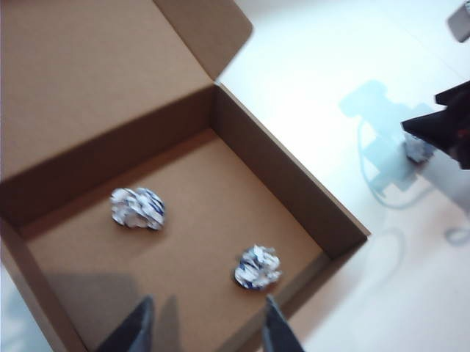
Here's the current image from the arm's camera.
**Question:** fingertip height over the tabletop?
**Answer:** 0.182 m

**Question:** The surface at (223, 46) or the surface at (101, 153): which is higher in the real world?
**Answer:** The surface at (223, 46)

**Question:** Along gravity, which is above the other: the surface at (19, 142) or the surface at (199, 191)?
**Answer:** The surface at (19, 142)

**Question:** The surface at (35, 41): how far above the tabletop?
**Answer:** 0.076 m

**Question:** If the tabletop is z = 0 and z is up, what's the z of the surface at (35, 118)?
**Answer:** 0.064 m

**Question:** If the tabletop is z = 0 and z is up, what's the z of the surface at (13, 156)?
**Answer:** 0.061 m

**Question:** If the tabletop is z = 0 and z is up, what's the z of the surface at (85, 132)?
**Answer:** 0.061 m

